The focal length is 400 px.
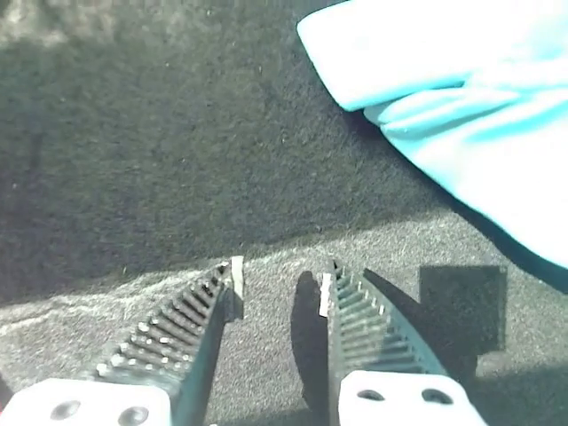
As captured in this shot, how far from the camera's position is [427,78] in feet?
0.47

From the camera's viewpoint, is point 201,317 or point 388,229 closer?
point 201,317

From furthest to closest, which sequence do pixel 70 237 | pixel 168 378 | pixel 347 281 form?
pixel 70 237, pixel 347 281, pixel 168 378

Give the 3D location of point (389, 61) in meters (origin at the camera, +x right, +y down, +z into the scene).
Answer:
(0.040, -0.051, 0.143)

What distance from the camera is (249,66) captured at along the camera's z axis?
0.492 feet

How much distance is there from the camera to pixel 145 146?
158mm

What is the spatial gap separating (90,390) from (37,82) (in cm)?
12.9

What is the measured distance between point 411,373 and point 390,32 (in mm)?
113

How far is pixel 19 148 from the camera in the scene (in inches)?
6.32

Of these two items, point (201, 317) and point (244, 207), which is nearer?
point (201, 317)

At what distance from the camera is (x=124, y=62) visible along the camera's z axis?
0.499ft

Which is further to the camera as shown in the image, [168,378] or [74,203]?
[74,203]

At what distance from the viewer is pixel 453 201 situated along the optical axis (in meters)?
0.16

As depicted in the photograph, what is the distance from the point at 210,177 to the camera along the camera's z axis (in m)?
0.16

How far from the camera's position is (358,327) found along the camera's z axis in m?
0.10

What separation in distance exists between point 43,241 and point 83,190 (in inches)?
1.09

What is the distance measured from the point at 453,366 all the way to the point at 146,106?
0.539ft

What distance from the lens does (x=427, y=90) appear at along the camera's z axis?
145 millimetres

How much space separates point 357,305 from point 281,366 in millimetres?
82

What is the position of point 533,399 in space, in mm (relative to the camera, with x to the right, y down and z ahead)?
(112, 83, 173)

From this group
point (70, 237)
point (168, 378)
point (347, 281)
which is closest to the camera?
point (168, 378)

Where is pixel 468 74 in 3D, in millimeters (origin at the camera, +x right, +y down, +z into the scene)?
(68, -46, 143)
